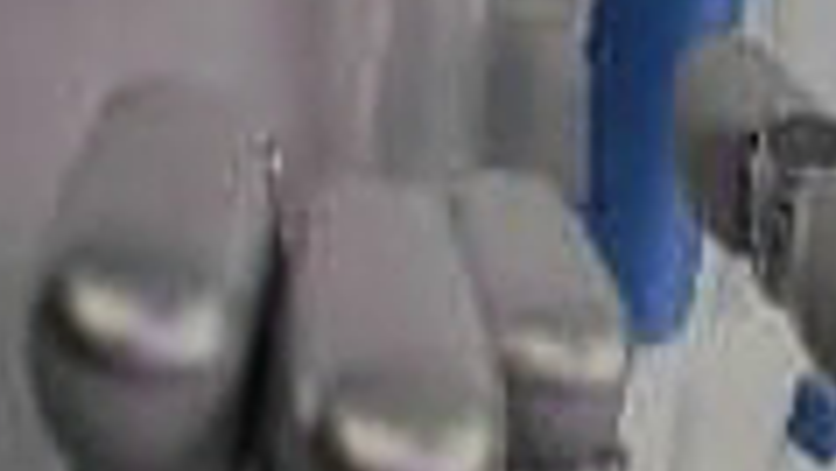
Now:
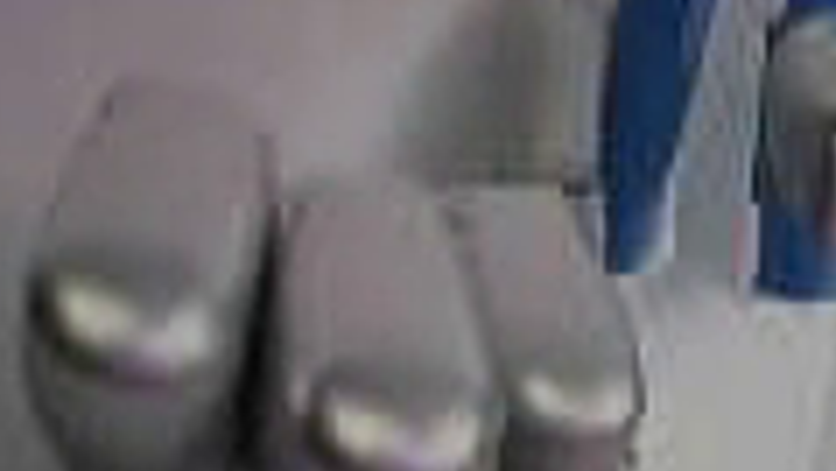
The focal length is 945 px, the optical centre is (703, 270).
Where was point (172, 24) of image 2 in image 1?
out of view
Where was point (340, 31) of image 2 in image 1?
out of view
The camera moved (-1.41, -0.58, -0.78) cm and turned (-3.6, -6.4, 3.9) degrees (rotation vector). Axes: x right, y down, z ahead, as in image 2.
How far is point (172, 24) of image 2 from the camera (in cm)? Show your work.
Same point in image 1: out of view, so can't triangulate
Depth ≈ 10.1 cm
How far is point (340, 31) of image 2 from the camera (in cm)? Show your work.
Same point in image 1: out of view, so can't triangulate
Depth ≈ 12.0 cm
